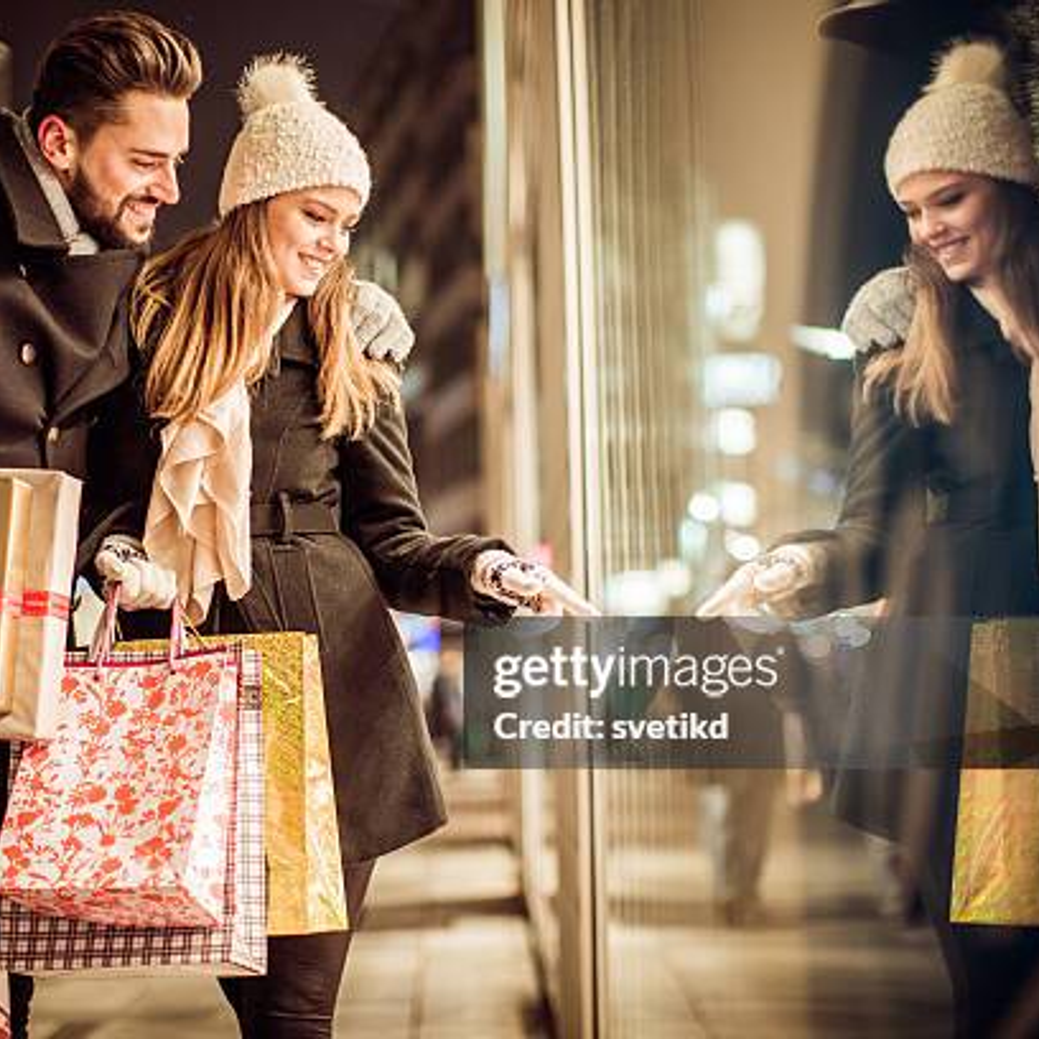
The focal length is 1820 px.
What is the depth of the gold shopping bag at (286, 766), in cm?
236.3
